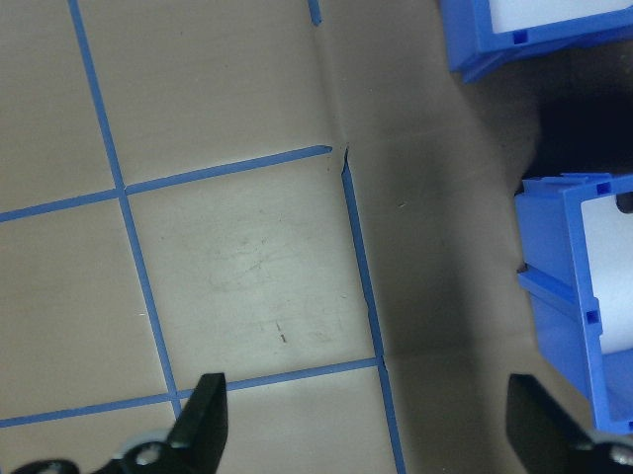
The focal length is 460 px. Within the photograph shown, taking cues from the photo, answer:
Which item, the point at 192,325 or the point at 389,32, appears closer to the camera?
the point at 389,32

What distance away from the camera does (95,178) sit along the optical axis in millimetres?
501

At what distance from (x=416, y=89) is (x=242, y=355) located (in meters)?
0.344

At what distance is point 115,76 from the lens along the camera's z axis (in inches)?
19.07

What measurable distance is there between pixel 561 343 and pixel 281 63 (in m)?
0.383

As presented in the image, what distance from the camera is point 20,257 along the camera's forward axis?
0.519m

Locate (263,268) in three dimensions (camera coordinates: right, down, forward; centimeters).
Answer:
(-6.3, 3.4, 50.3)

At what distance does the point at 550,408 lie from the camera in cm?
11.7

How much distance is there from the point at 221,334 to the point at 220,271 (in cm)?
7.3

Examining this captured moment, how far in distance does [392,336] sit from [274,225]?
0.582 feet

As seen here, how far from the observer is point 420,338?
502 millimetres

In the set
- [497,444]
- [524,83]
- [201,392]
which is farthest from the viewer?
[497,444]

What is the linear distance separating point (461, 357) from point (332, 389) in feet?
0.482

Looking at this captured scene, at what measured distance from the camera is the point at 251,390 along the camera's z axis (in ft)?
1.718

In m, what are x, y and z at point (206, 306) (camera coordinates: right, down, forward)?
(-0.128, 0.078, 0.513)

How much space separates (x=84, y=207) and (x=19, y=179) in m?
0.080

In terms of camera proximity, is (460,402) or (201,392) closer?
(201,392)

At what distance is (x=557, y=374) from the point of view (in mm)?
498

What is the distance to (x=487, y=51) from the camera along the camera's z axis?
0.331 m

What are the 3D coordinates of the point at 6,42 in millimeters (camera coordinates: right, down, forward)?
(-336, -208, 486)

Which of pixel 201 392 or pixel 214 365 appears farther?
pixel 214 365

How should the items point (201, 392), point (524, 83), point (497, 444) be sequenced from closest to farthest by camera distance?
point (201, 392) → point (524, 83) → point (497, 444)

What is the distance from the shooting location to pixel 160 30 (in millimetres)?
475
